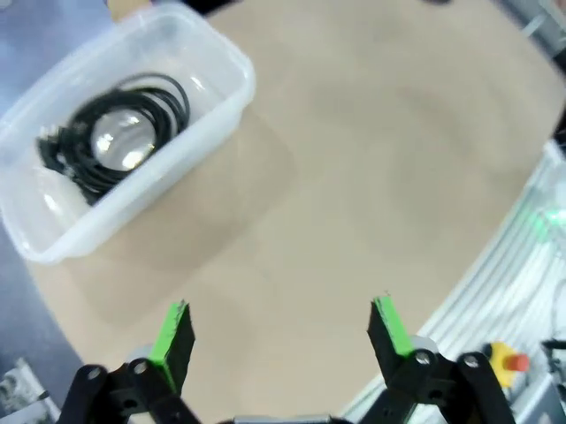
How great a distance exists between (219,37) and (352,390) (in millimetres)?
473

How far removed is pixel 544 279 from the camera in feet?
1.962

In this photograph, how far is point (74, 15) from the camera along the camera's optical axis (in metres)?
1.485

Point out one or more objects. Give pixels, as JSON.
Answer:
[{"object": "bin", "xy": [225, 124]}]

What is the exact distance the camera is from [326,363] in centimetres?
38.0

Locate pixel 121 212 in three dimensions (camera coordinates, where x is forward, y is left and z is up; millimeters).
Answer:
(347, 191, 6)

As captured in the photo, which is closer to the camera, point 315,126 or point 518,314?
point 315,126

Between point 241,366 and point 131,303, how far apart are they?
162 millimetres

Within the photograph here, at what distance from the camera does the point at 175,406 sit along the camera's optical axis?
0.074 m

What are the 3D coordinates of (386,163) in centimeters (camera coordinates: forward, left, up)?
(44.6, -15.2, 7.8)

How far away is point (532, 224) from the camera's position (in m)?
0.624

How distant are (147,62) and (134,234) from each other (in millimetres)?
258

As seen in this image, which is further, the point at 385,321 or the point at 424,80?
the point at 424,80

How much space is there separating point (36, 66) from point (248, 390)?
2.120m

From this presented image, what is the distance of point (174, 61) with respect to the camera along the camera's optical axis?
1.401ft

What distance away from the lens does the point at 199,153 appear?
15.33 inches

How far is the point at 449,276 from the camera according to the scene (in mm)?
421

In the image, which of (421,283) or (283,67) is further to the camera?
(283,67)
